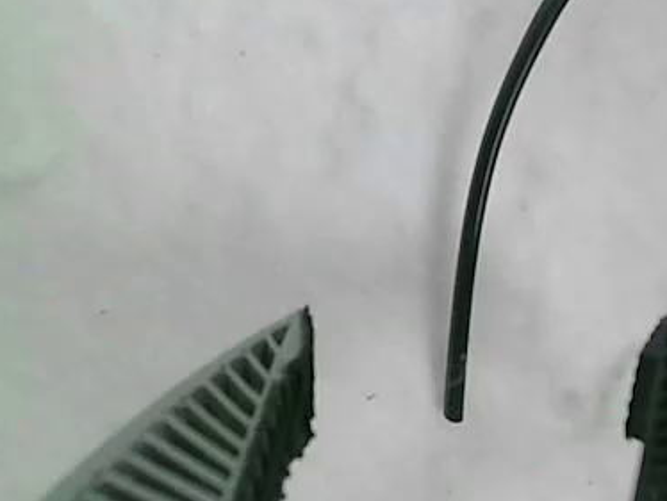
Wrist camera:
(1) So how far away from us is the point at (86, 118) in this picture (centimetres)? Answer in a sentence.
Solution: The camera is separated from the point at (86, 118) by 16.9 cm.
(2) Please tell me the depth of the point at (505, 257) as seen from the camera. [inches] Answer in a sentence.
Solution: Along the camera's viewing axis, the point at (505, 257) is 6.2 in out.
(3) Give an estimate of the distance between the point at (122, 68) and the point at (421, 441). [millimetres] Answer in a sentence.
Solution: Taking depth into account, the point at (122, 68) and the point at (421, 441) are 97 mm apart.
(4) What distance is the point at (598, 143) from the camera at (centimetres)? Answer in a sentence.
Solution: The point at (598, 143) is at a depth of 15.5 cm.
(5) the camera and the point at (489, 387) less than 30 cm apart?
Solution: Yes
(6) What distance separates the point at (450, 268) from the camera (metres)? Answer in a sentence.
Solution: The point at (450, 268) appears at a camera distance of 0.159 m.
